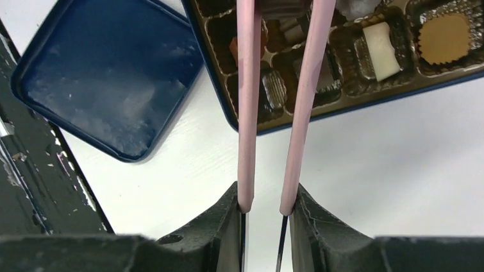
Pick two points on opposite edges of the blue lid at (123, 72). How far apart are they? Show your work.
Actual size ≈ 19.3 cm
Edge pixels: (44, 22), (178, 107)
Size in the image = √((178 - 44)² + (107 - 22)²) = 159 px
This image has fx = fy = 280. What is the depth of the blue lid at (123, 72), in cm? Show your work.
Distance = focal length × actual size / size in the image = 280 × 19.3 / 159 = 34.0 cm
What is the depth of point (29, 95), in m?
0.33
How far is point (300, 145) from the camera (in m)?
0.11
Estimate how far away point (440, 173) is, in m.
0.34
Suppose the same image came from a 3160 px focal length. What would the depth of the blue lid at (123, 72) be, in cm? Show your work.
Distance = focal length × actual size / size in the image = 3160 × 19.3 / 159 = 383.6 cm
